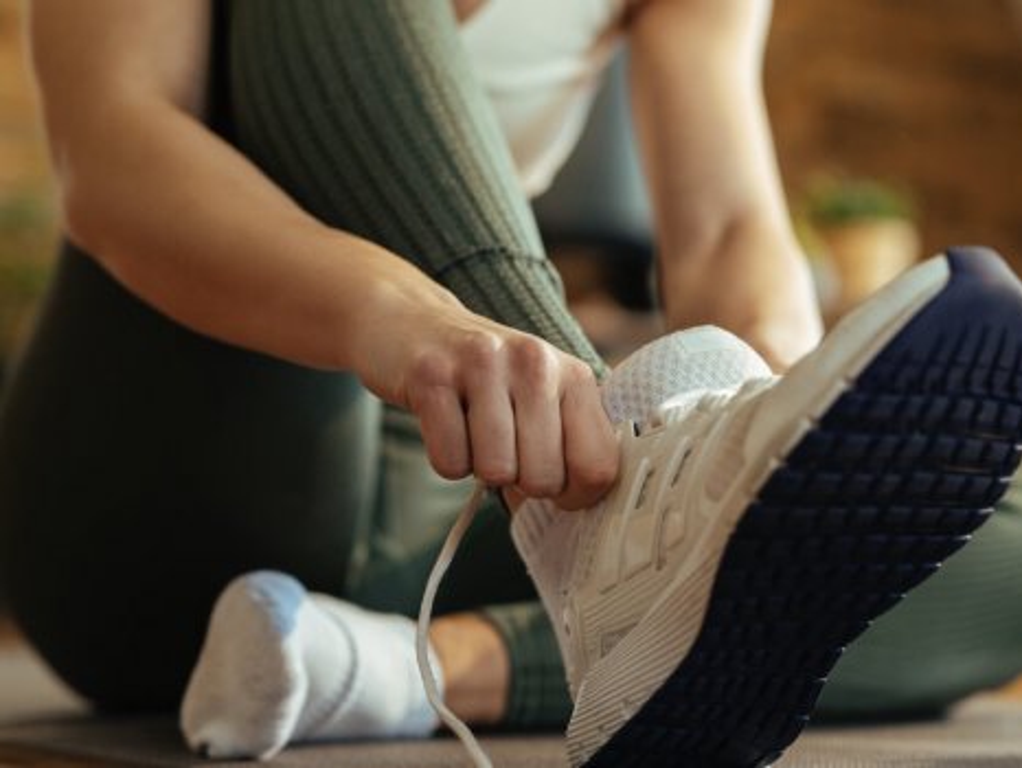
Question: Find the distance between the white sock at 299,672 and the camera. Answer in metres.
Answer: about 1.51 metres

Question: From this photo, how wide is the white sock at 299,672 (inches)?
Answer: about 4 inches

